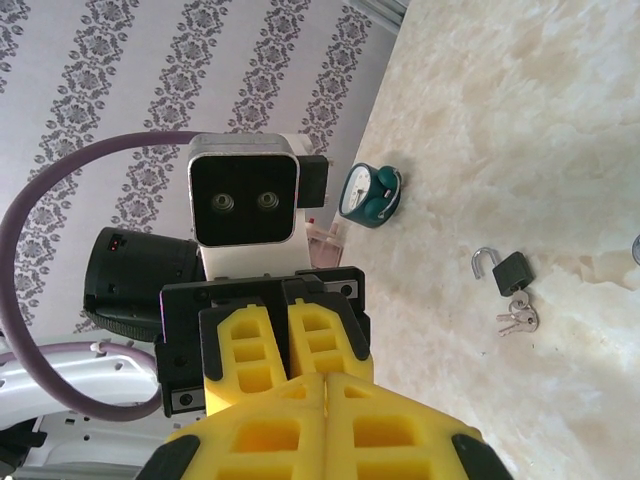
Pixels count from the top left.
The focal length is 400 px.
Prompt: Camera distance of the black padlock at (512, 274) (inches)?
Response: The camera is 13.4 in from the black padlock at (512, 274).

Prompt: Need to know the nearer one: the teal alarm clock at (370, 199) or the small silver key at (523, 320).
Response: I'd say the small silver key.

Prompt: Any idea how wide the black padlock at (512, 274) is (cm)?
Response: Roughly 3.1 cm.

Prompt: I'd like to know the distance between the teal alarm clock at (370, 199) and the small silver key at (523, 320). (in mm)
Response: That's roughly 270 mm.

